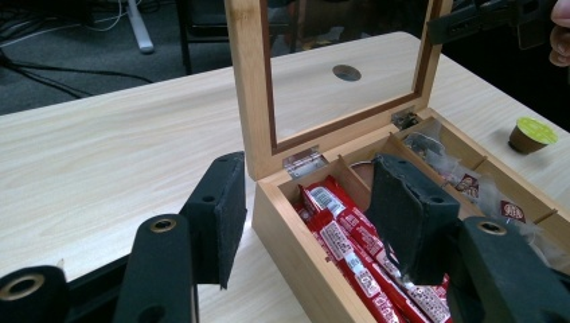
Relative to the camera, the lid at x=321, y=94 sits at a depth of 24.7 centimetres.
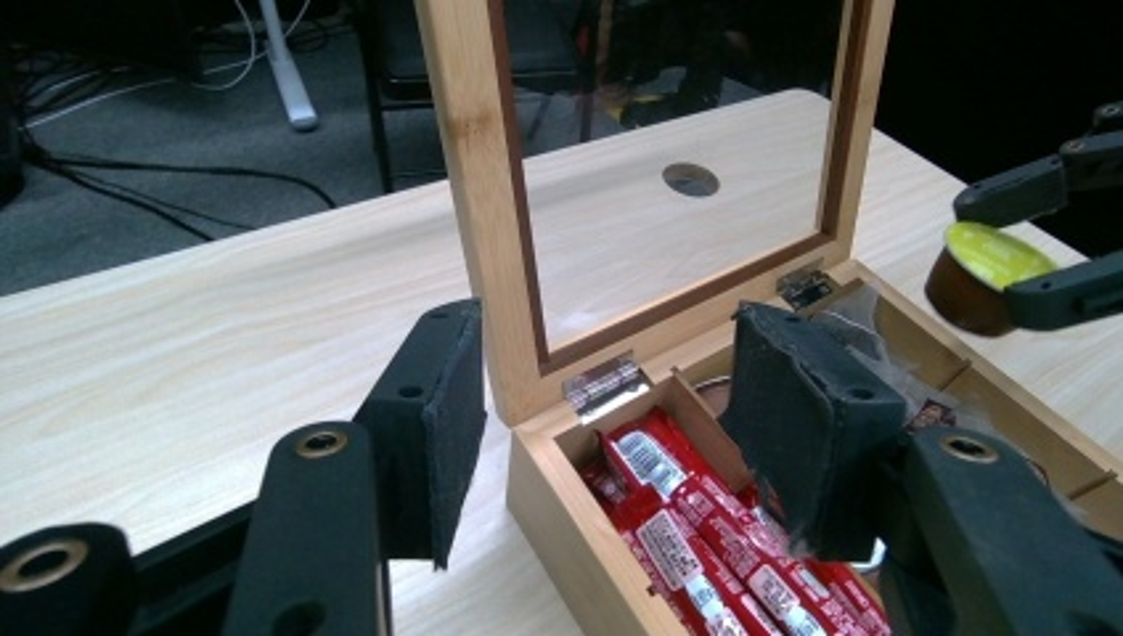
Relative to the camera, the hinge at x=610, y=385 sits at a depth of 25.4 centimetres.
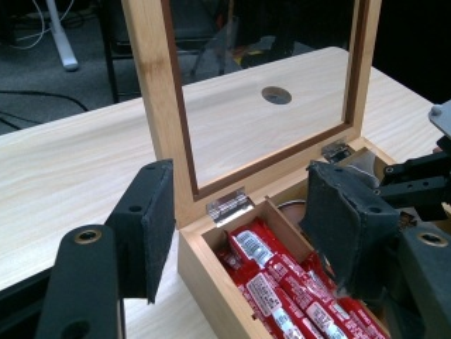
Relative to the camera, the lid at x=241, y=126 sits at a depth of 24.1 centimetres.
